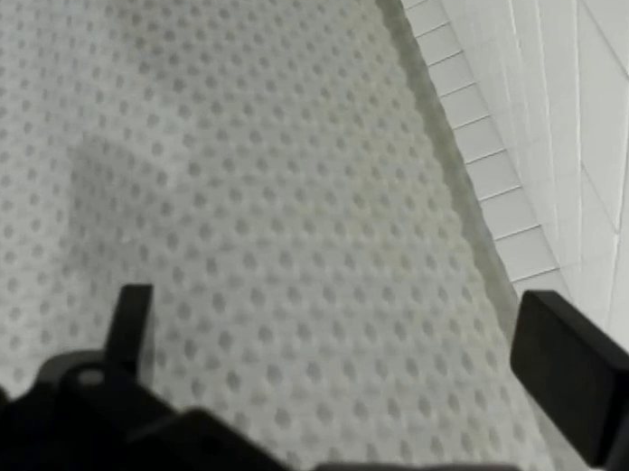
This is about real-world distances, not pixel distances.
* **pixel (502, 377) → pixel (525, 354) length:** 31 mm
* **farthest of pixel (561, 267) and pixel (519, 31):** pixel (561, 267)
* **3D distance between pixel (451, 121) and pixel (470, 6):** 347 mm
* **pixel (502, 377) depth from viewpoint:** 194 mm
* **depth reading for pixel (571, 41):** 475 mm
